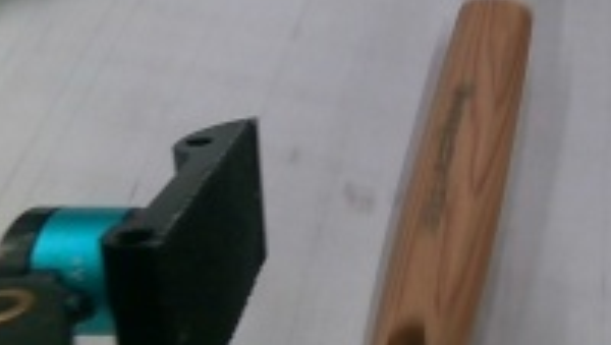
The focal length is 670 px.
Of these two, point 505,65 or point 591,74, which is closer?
point 505,65

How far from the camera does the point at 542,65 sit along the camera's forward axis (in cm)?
19.2

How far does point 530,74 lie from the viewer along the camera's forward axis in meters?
0.191

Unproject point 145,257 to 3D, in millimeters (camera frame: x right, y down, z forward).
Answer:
(-16, 9, 74)

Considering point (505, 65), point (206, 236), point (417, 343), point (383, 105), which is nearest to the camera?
point (206, 236)

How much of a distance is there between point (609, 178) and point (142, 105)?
0.130 meters

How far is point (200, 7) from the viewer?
0.673ft

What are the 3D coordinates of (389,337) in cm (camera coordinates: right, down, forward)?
(1.8, 3.5, 14.0)

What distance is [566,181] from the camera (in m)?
0.173

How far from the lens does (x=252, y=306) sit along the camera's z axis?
160 mm

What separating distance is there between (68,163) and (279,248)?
0.059 meters

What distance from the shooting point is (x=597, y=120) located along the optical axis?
0.599ft

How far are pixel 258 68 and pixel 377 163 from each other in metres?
0.046

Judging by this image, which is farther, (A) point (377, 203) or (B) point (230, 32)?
(B) point (230, 32)

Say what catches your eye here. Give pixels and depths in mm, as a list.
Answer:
- handle [459, 212]: 147 mm

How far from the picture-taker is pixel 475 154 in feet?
0.501

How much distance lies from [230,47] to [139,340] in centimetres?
13.3

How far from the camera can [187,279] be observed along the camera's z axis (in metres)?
0.080
